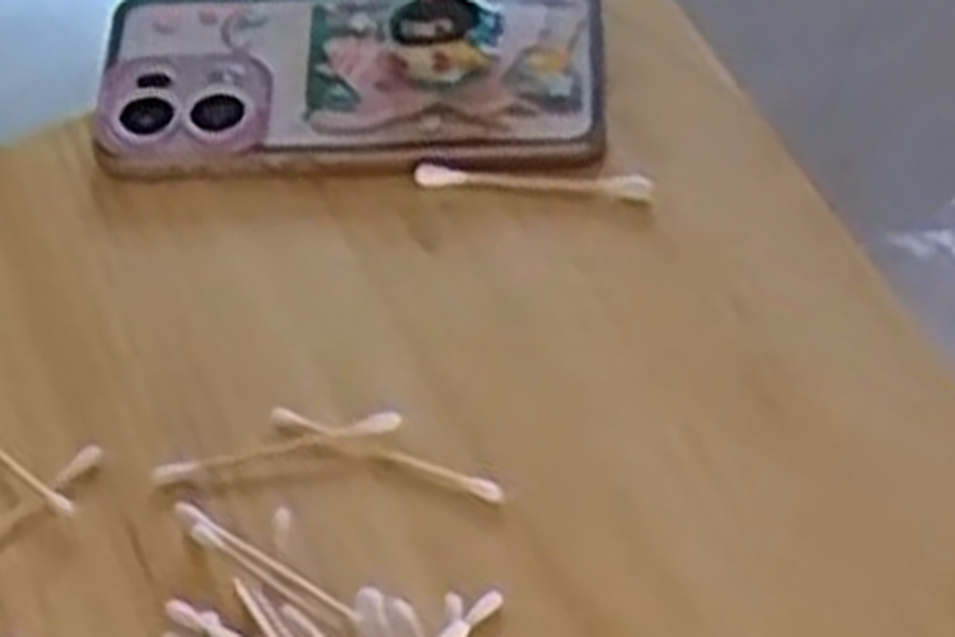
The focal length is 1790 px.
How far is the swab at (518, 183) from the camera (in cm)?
56.7
